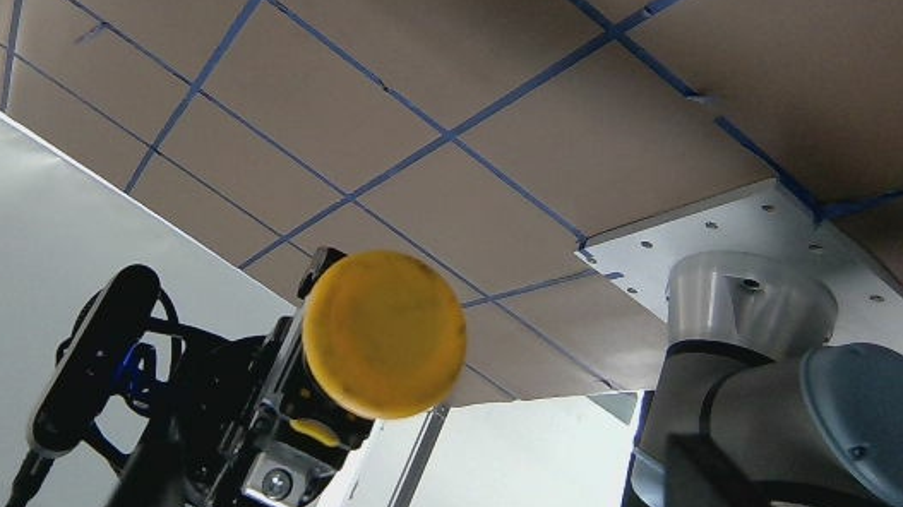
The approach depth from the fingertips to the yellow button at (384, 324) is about 7 mm.
